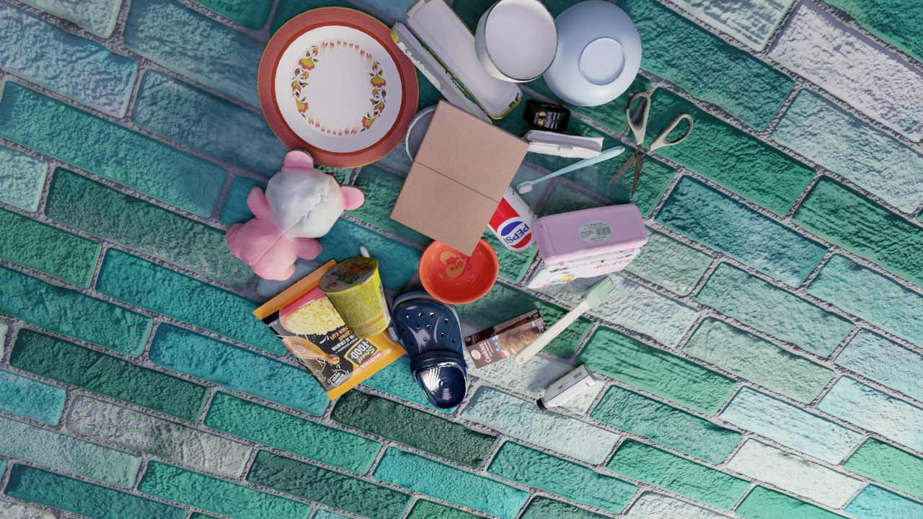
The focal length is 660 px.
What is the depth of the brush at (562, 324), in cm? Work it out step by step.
Edges: (520, 364), (611, 281)
Real size across the view ~ 21.4 cm
Size in the image = sqrt((611 - 520)**2 + (364 - 281)**2) = 123 px
Depth = focal length * real size / size in the image = 660 * 21.4 / 123 = 114.8 cm
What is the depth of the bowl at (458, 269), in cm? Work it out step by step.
Edges: (418, 270), (498, 270)
Real size across the view ~ 13.2 cm
Size in the image = 498 - 418 = 80 px
Depth = focal length * real size / size in the image = 660 * 13.2 / 80 = 108.9 cm
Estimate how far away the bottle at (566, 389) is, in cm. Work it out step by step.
Edges: (538, 406), (591, 373)
Real size across the view ~ 11.7 cm
Size in the image = sqrt((591 - 538)**2 + (406 - 373)**2) = 62 px
Depth = focal length * real size / size in the image = 660 * 11.7 / 62 = 124.5 cm
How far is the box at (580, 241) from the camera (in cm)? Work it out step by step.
Edges: (538, 251), (646, 230)
Real size across the view ~ 17.8 cm
Size in the image = sqrt((646 - 538)**2 + (251 - 230)**2) = 110 px
Depth = focal length * real size / size in the image = 660 * 17.8 / 110 = 106.8 cm
